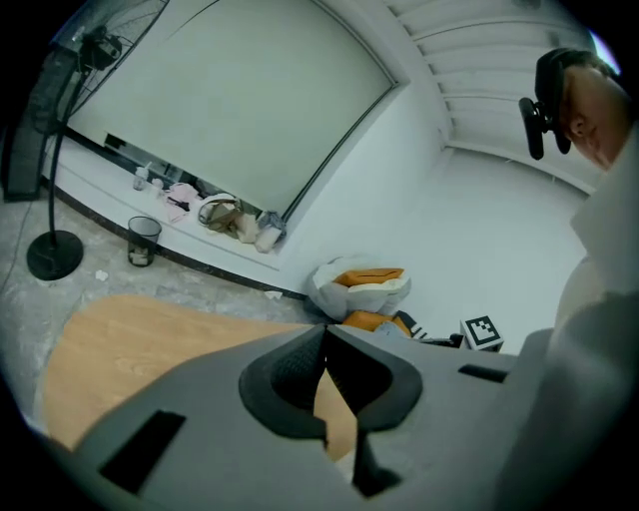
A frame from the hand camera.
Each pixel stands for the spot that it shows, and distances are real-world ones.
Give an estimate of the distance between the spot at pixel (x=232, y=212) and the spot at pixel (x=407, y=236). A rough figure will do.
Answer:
About 166 centimeters.
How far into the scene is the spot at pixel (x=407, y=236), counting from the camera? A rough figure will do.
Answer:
About 151 centimeters.
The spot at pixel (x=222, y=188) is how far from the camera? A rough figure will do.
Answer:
About 100 centimeters.
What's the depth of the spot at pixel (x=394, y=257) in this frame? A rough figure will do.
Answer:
About 153 centimeters.
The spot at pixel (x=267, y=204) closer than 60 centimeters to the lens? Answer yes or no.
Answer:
No.
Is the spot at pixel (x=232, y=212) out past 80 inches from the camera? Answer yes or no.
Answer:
No.
